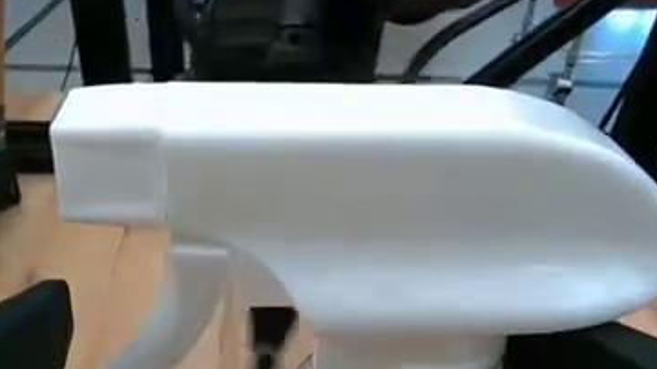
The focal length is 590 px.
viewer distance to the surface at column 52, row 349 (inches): 3.5
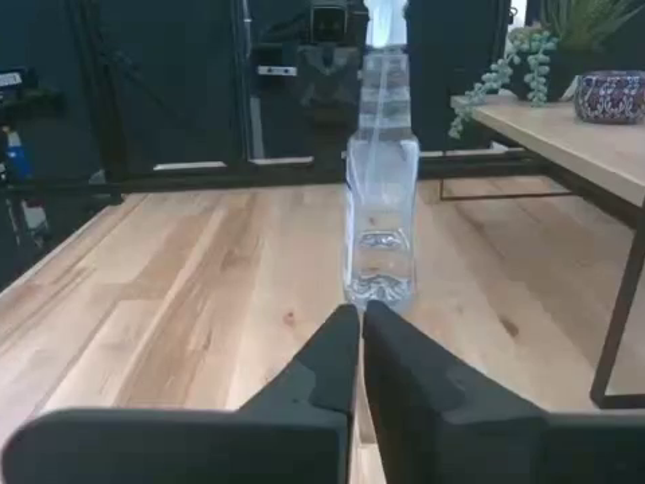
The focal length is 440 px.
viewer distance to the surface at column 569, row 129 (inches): 14.6
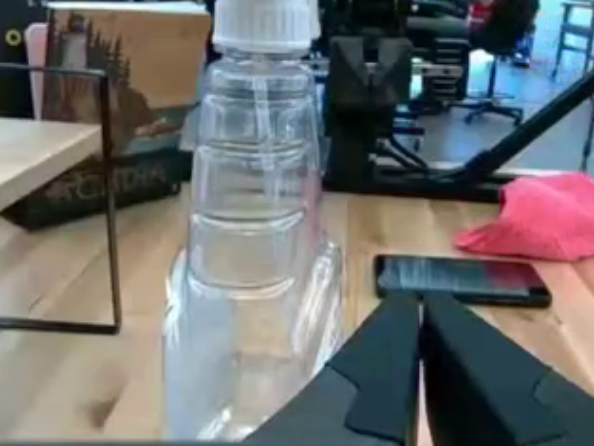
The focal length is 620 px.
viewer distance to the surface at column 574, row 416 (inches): 2.4
